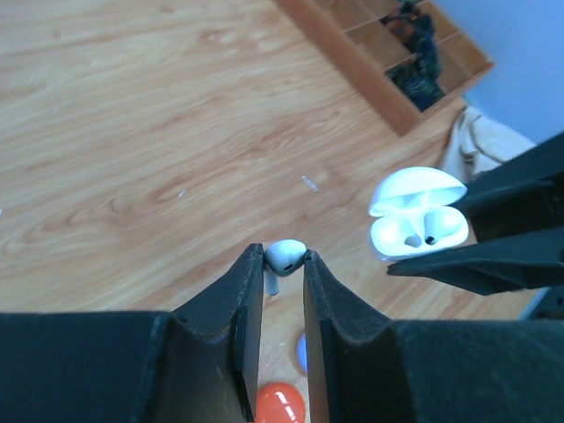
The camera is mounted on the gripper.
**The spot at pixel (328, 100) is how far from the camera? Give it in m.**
0.523m.

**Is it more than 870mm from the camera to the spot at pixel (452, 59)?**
No.

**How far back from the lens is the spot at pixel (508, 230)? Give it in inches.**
8.2in.

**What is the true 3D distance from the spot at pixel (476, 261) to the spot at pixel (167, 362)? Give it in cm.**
17.4cm.

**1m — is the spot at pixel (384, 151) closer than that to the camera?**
Yes.

